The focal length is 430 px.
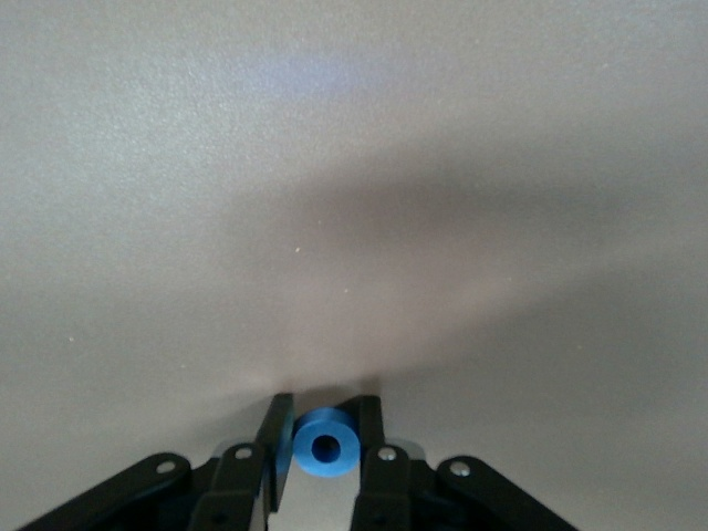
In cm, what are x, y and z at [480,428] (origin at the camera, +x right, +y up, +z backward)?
(4.6, -6.0, -16.0)

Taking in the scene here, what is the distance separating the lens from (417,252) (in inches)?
5.69

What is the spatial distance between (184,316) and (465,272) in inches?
3.92

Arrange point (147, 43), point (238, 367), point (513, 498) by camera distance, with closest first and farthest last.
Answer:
1. point (513, 498)
2. point (147, 43)
3. point (238, 367)

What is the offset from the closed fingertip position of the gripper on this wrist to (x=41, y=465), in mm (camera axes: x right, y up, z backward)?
(-114, -19, -4)

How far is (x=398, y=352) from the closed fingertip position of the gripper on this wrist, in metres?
0.041

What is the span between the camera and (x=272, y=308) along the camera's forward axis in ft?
0.493

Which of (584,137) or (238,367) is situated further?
(238,367)

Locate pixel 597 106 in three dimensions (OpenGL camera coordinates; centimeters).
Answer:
(7.5, 5.0, -13.2)

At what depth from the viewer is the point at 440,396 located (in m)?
0.157

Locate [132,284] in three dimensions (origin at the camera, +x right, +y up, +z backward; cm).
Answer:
(-7.9, -0.6, -14.9)

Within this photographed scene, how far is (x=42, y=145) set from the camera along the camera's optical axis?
139 millimetres

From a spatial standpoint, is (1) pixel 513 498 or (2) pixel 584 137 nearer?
(1) pixel 513 498

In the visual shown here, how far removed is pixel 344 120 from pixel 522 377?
109 millimetres

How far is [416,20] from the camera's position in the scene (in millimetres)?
128

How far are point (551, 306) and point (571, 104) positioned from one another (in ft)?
0.218

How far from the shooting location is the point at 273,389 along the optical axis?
15.8cm

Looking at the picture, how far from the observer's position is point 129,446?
0.165 m

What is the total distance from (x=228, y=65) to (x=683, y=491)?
0.226 m

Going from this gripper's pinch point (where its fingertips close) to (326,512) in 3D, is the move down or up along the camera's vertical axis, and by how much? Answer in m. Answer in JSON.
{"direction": "down", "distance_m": 0.039}

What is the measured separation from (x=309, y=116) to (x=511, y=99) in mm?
63

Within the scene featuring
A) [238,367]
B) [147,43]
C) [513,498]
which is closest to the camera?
[513,498]

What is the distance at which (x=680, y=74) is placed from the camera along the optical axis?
13.0 centimetres

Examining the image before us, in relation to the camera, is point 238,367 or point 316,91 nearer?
point 316,91

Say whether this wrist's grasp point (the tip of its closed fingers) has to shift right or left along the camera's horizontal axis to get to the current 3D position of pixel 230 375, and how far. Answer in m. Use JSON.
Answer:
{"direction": "left", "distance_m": 0.035}

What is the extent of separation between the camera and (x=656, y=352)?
15.1cm

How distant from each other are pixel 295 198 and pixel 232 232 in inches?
0.97
